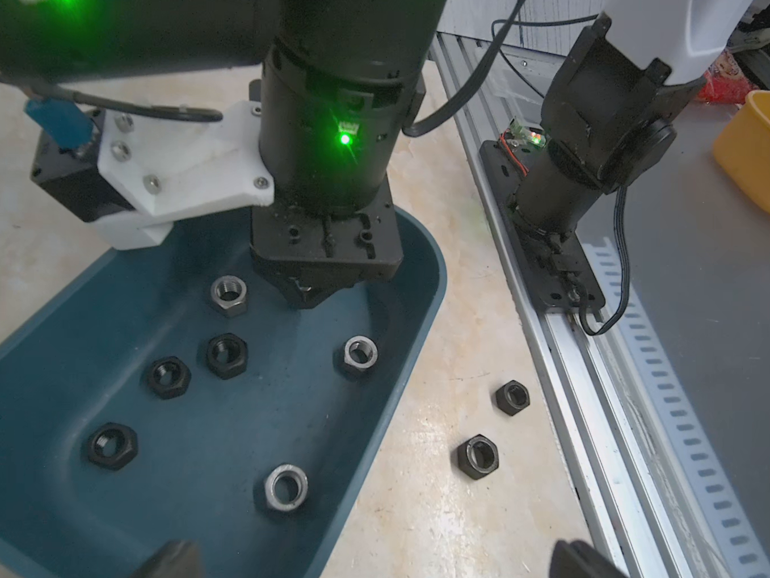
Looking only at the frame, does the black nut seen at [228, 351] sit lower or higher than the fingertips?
higher

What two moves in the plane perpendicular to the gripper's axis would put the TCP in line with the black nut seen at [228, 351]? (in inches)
left 3.4 in; down 1.3 in

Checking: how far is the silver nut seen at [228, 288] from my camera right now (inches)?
10.5 in

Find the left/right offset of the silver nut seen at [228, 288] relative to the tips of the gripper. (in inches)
left 3.7 in

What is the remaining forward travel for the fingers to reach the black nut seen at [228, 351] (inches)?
6.0 in

